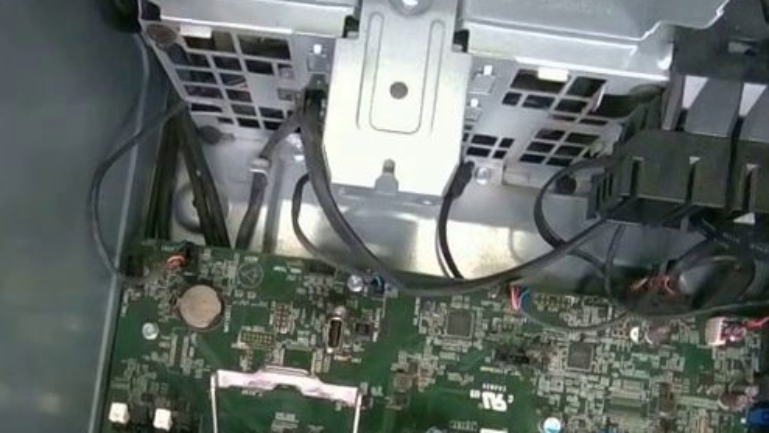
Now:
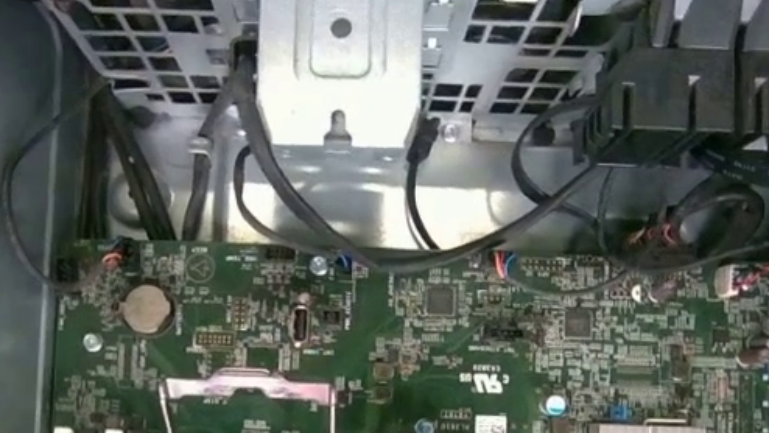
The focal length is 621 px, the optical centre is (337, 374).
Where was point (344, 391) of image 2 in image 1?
[367, 396]
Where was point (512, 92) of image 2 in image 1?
[541, 147]
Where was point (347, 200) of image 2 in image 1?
[385, 226]
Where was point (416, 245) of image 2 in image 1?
[442, 272]
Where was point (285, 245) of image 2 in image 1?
[327, 262]
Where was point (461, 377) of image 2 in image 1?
[471, 393]
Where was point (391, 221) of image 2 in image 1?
[422, 248]
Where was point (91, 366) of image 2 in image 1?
[146, 352]
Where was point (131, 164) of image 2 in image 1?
[198, 176]
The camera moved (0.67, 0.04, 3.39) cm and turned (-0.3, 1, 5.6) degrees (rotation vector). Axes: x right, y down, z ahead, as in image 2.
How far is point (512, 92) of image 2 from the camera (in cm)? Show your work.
Match in image 1: (541, 147)
Lens distortion: small
Without the rotation = (541, 147) rotated by (0.3, -1, -5.6) degrees = (506, 126)
Shift in y = 126 - 92 = 34 px
Pixels from centre = 126 - 374 = -248 px
Depth = (focal length * move down - pixels from centre * move ahead) / shift = (621 * 0.04 - (-248) * 3.39) / 34 = (24.84 - (-840.72)) / 34 = 865.56 / 34 = 25.5 cm
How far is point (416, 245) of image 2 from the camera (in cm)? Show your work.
Match in image 1: (442, 272)
Lens distortion: small
Without the rotation = (442, 272) rotated by (0.3, -1, -5.6) degrees = (420, 260)
Shift in y = 260 - 245 = 15 px
Pixels from centre = 260 - 374 = -114 px
Depth = (focal length * move down - pixels from centre * move ahead) / shift = (621 * 0.04 - (-114) * 3.39) / 15 = (24.84 - (-386.46)) / 15 = 411.3 / 15 = 27.4 cm
